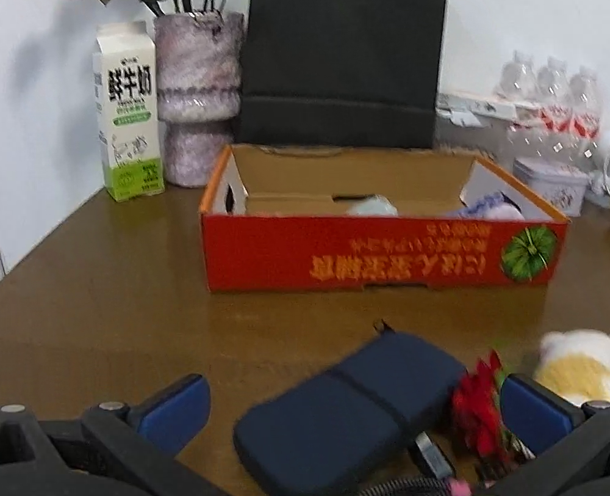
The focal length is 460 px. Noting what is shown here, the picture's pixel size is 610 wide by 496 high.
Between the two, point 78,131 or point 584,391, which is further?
point 78,131

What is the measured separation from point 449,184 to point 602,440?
0.55m

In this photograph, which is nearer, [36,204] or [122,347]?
[122,347]

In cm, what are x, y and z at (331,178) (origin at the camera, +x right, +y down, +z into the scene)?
(3.3, -9.0, 57.9)

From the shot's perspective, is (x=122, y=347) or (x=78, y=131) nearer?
(x=122, y=347)

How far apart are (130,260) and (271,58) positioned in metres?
0.31

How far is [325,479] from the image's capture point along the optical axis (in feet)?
0.63

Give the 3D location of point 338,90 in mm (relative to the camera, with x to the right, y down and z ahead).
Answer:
(40, -205, 568)

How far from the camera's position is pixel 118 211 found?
1.817ft

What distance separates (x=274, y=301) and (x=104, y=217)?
0.29 m

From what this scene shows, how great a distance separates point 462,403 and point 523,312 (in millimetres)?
184

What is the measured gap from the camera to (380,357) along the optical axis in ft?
0.88

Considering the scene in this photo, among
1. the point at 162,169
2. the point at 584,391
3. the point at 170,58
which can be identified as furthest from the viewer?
the point at 162,169

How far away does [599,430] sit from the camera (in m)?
0.07

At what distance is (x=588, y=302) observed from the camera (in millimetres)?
380

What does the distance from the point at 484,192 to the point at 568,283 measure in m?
0.18

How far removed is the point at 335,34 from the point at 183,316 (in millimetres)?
398

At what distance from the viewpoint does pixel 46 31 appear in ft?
2.09

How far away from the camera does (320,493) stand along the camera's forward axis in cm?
18.8

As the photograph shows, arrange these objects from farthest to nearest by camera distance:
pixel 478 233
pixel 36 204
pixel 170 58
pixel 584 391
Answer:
pixel 36 204 > pixel 170 58 > pixel 478 233 > pixel 584 391

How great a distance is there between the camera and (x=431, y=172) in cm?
58.2

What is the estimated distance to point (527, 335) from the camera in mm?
335

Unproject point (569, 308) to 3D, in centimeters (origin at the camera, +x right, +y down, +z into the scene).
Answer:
(24.3, 5.5, 36.8)
